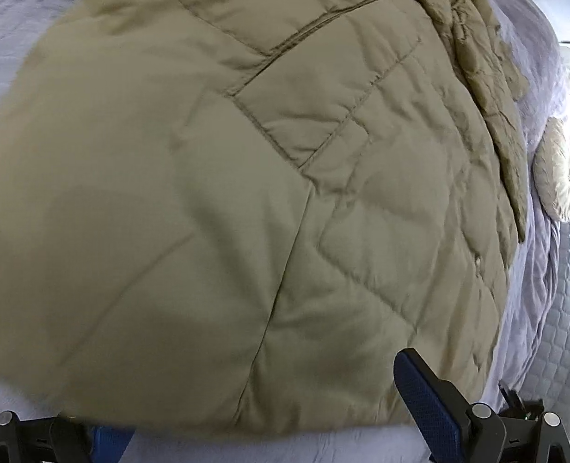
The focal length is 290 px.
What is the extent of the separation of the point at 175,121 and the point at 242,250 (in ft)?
0.144

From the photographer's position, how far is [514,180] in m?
0.296

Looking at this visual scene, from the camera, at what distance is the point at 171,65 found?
7.2cm

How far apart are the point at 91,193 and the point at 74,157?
0.011 meters

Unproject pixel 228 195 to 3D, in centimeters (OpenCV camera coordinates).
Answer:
(-1.7, -1.1, 8.3)

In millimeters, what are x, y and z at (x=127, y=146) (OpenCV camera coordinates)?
(-41, -24, 66)

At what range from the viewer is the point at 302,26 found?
0.100m

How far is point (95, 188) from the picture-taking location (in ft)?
0.199

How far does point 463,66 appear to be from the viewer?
0.206 meters

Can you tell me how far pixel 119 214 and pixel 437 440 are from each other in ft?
0.358

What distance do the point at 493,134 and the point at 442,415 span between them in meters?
0.323

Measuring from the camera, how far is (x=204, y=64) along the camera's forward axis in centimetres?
7.9

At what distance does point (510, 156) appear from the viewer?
28.1 centimetres

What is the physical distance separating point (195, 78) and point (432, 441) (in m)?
0.133

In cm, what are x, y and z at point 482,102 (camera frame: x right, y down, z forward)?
(20.6, -14.5, 22.8)

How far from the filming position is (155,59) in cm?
6.9

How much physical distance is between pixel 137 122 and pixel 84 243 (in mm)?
35

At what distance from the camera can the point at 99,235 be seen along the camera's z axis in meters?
0.062
